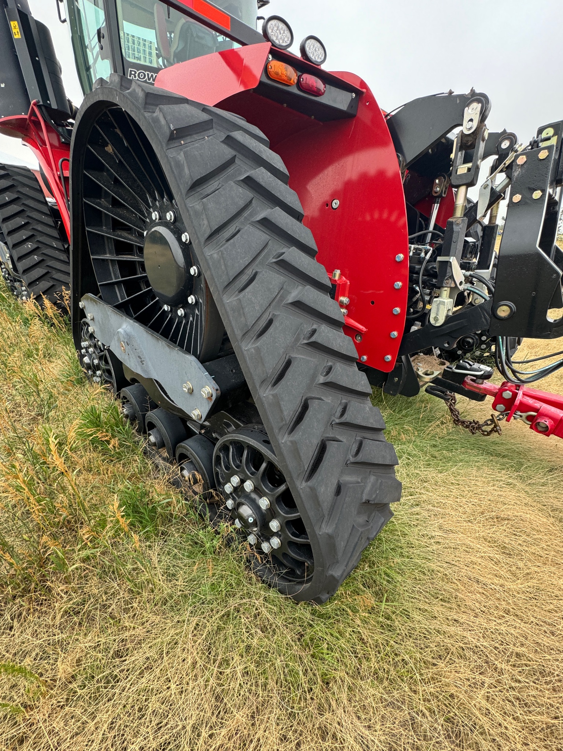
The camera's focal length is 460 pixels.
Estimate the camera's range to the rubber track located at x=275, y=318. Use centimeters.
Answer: Roughly 135.3 centimeters.
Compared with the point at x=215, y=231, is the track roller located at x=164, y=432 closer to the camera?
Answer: No
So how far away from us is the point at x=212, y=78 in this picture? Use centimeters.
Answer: The camera is 173.0 centimeters from the point at x=212, y=78.
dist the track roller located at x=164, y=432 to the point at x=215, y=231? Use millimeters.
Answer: Around 932 millimeters.
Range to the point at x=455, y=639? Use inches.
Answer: 62.7 inches, roughly.
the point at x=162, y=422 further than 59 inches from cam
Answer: Yes
